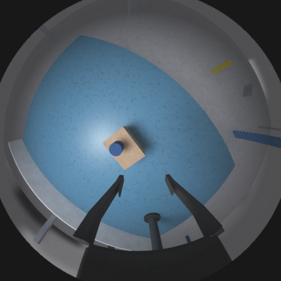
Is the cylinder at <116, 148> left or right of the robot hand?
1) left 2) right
1
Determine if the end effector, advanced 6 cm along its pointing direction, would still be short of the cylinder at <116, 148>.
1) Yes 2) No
1
